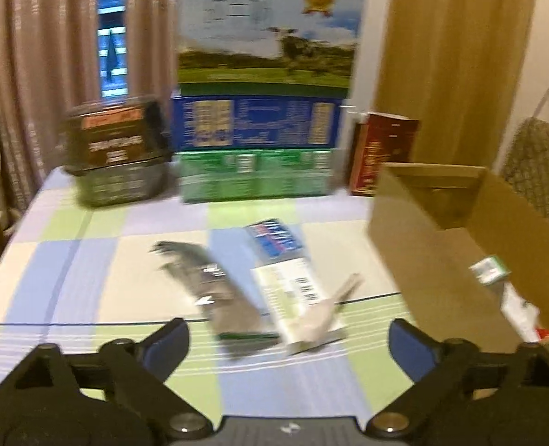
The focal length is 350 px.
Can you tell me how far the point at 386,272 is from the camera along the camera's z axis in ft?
1.577

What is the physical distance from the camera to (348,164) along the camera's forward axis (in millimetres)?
654

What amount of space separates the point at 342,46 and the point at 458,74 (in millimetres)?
488

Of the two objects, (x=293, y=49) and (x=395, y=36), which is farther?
(x=395, y=36)

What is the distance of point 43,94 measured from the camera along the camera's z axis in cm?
121.7

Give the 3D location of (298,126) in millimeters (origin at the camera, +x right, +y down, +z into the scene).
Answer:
(38, -158, 554)

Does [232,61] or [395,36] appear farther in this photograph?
[395,36]

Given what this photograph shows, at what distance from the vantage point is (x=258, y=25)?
17.43 inches

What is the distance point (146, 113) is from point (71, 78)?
109.1 centimetres

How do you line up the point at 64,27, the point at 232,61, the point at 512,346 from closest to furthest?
the point at 512,346
the point at 232,61
the point at 64,27

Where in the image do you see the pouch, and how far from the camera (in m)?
(222,296), 0.358 m

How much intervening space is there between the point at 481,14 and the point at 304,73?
0.607 m

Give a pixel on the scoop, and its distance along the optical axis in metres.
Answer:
[324,309], 0.382 metres

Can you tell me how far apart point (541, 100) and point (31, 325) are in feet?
4.084

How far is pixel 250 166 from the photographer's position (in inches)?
22.50

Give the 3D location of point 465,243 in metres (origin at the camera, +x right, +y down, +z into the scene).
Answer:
(0.335, 0.034, 0.545)

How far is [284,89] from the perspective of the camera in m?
0.510

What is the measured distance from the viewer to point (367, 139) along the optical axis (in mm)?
574

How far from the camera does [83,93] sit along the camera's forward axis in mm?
1305
